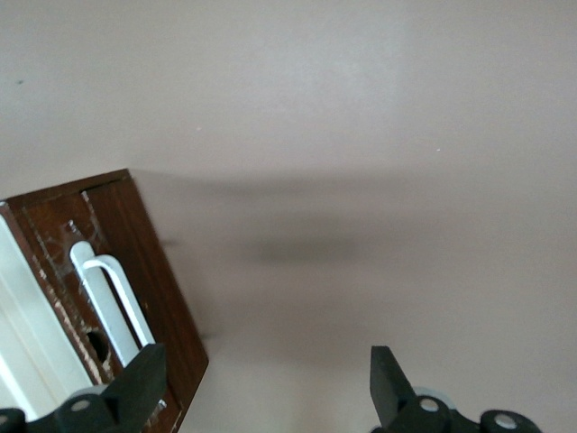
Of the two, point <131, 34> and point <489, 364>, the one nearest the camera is point <131, 34>.
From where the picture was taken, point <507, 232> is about 50 centimetres away.
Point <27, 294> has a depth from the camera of 32 centimetres.
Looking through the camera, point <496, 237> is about 50 centimetres away.
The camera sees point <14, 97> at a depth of 49 centimetres.
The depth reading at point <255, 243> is 53 centimetres.
